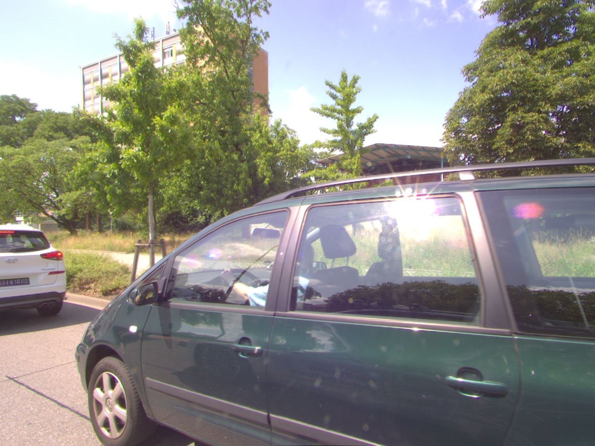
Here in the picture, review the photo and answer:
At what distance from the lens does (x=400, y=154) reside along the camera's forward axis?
42.1 meters

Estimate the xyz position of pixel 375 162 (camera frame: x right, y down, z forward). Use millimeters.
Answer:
(10756, -7968, 49595)

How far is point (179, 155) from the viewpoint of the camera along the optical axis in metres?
8.85

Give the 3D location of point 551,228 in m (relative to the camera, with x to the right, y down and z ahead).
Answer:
(1.02, 0.02, 1.40)

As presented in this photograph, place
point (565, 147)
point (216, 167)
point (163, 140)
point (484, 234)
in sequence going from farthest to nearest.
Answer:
point (216, 167)
point (565, 147)
point (163, 140)
point (484, 234)

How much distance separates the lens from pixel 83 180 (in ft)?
60.7

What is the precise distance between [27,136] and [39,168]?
108 feet

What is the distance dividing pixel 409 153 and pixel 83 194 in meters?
32.2

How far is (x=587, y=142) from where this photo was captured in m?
12.1

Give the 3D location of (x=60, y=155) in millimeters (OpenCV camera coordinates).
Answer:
(-17457, -4747, 28232)

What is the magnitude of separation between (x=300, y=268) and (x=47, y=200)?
3495 cm

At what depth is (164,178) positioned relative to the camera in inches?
367

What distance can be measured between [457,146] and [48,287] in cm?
1491

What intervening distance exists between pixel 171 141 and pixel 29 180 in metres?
27.4

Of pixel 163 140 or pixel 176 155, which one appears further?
pixel 176 155

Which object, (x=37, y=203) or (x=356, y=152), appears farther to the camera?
(x=37, y=203)

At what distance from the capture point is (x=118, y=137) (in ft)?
25.2

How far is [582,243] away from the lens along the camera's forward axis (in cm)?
124

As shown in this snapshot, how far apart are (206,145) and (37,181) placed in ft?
90.0

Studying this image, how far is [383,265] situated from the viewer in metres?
3.01

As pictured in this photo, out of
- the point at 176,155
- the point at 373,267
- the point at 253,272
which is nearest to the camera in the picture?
the point at 373,267

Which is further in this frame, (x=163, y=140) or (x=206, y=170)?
(x=206, y=170)

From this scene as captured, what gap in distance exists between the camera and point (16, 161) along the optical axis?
27208 millimetres
